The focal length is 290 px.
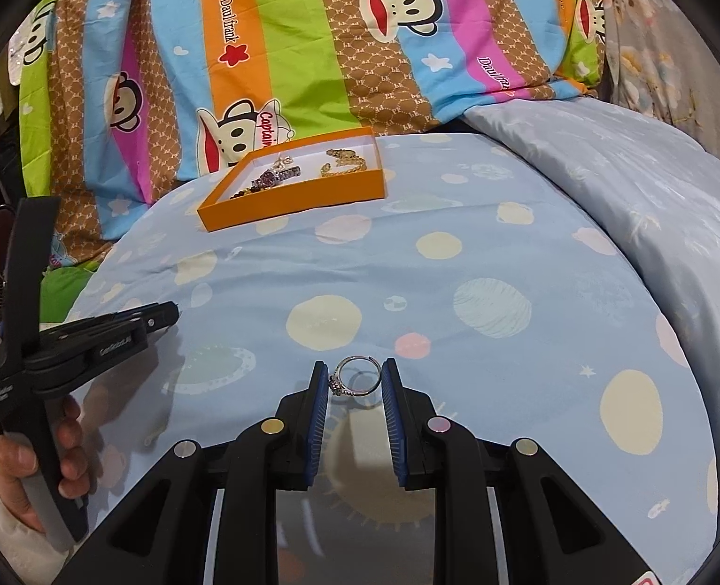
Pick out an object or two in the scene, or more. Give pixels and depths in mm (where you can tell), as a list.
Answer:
- pale blue blanket (636, 180)
- orange box (289, 200): 279 mm

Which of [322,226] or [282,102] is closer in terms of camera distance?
[322,226]

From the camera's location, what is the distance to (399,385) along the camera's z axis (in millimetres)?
98

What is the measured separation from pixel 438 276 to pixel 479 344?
0.194ft

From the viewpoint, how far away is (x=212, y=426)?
5.43 inches

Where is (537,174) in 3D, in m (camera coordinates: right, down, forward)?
(0.214, -0.143, 0.283)

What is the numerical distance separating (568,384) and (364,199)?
239 millimetres

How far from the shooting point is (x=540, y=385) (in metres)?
0.12

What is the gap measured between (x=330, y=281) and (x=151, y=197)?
63.1 cm

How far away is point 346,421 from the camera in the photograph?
133mm

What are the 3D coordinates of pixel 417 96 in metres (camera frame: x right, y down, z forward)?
(0.109, -0.371, 0.453)

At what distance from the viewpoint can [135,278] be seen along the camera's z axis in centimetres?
27.3

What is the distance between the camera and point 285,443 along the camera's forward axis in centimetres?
7.1

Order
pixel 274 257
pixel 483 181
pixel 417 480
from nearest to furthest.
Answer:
pixel 417 480
pixel 274 257
pixel 483 181

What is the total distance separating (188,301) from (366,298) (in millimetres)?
155

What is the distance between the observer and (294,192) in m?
0.27

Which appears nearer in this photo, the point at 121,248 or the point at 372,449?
the point at 372,449

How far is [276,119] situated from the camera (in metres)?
0.50
